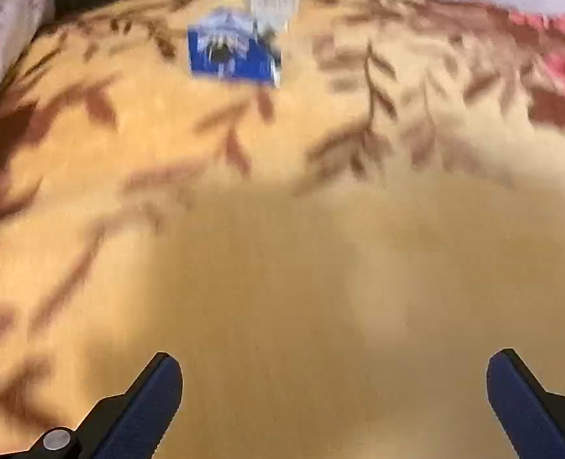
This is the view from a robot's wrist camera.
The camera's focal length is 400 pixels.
- the depth at the spot at pixel x=326, y=7?
- 466 mm.
- So how far away from us is the carton located at x=233, y=50 in this picture?
- 307 mm.
- Estimate how far from the lens the spot at pixel x=301, y=328 is.
- 171 mm.
- what is distance of the spot at pixel x=94, y=126 to the camera
- 304 mm.
- Find the depth of the spot at pixel x=371, y=84.
- 338 mm.
- Camera distance of the spot at pixel x=141, y=151?
- 285 mm.
